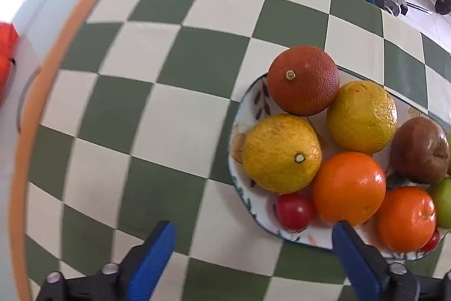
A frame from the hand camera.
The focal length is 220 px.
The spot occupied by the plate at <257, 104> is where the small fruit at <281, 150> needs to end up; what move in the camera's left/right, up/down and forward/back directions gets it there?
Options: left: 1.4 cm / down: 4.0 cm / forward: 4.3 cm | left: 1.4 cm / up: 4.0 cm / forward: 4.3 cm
left: 1.4 cm / up: 4.0 cm / forward: 4.3 cm

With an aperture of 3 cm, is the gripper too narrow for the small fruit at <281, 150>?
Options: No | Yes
Yes

